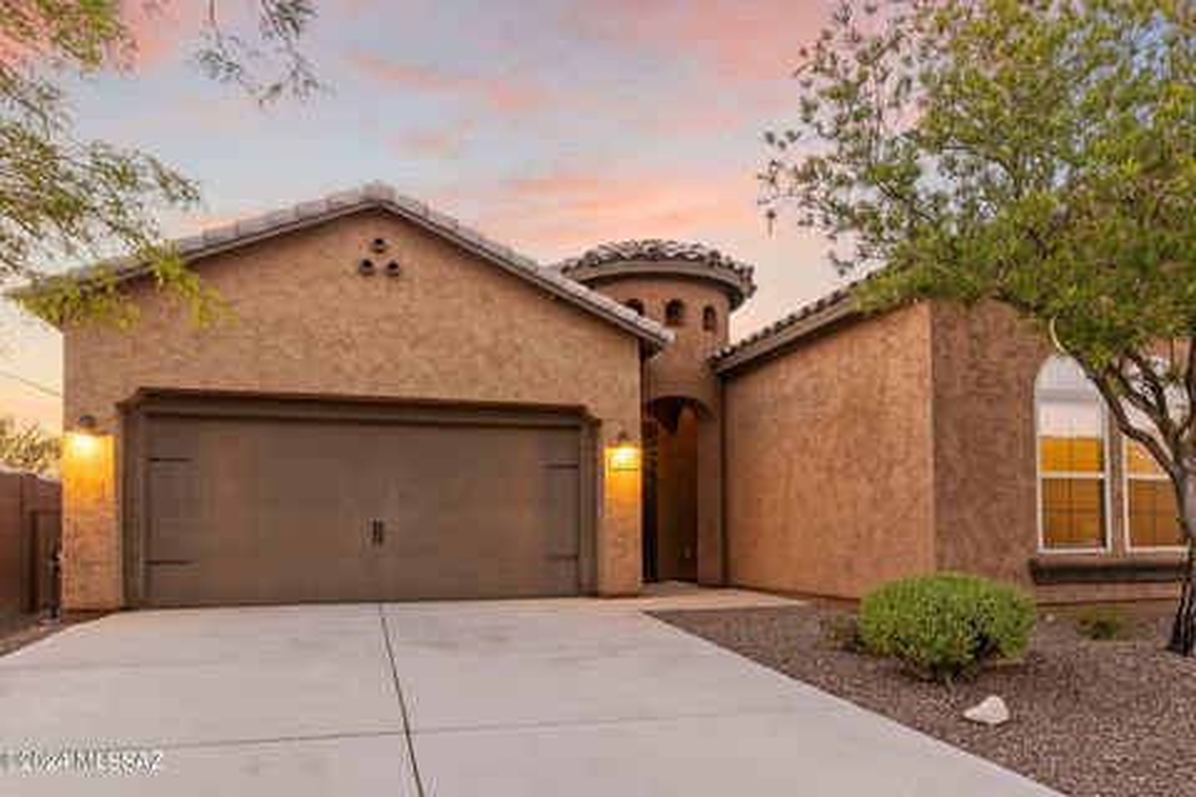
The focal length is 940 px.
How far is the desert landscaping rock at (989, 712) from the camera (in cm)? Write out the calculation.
Edges: (967, 721), (1003, 698)
True span ~ 30.4 cm
Apparent span = sqrt((1003 - 967)**2 + (721 - 698)**2) = 43 px
Distance from the camera = focal length * true span / apparent span = 940 * 30.4 / 43 = 664.6 cm
